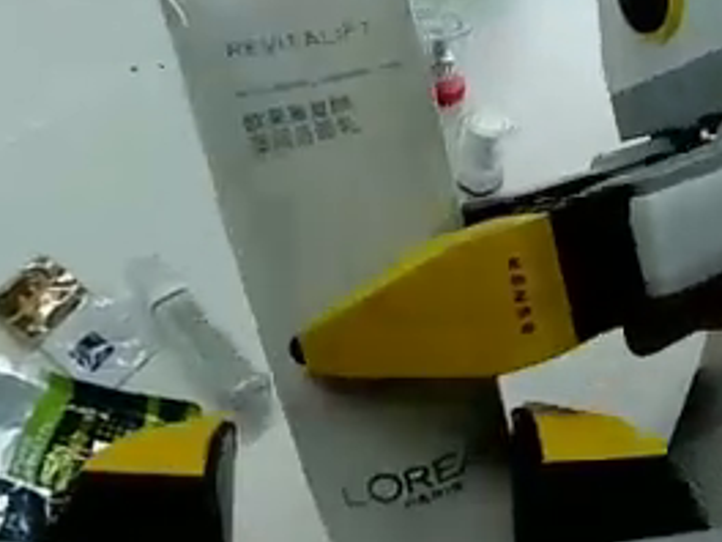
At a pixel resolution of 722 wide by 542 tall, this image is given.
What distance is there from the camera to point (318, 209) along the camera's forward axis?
0.111m

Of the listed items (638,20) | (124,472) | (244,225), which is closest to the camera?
(124,472)

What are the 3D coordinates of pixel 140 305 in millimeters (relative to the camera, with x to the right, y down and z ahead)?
(-143, 27, 362)

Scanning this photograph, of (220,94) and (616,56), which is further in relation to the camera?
(616,56)

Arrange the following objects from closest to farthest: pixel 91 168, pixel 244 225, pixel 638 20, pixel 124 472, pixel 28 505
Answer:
1. pixel 124 472
2. pixel 244 225
3. pixel 638 20
4. pixel 28 505
5. pixel 91 168

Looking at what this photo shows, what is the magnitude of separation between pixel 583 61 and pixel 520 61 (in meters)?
0.101

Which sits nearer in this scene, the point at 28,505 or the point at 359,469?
the point at 359,469

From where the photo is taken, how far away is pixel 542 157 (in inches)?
20.55

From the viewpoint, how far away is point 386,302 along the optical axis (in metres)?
0.100

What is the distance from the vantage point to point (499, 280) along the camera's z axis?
9.6 centimetres

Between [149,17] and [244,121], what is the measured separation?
28.97 inches

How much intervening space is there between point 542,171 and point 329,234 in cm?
44.0

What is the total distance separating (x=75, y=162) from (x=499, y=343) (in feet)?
1.538

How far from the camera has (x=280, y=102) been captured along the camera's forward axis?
0.349 feet

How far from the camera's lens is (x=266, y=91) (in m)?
0.106

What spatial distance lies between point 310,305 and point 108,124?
0.480 meters

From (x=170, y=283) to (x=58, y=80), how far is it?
0.382 meters

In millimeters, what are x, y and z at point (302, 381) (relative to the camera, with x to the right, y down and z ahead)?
(-12, 22, 114)

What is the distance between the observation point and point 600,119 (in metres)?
0.589

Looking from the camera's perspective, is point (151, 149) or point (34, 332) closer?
point (34, 332)

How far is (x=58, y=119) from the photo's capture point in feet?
1.668

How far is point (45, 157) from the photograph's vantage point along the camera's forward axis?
46.3 cm

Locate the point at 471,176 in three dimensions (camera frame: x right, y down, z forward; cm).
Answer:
(6.5, -5.4, 33.2)
